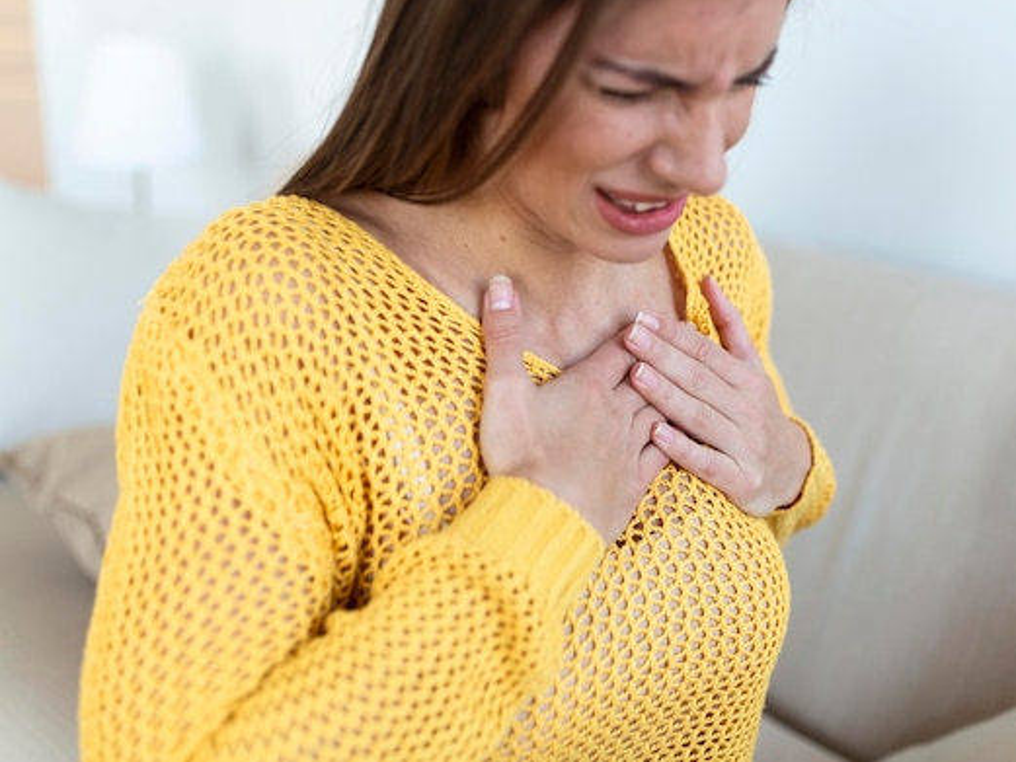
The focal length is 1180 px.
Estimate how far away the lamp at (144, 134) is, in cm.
250.0
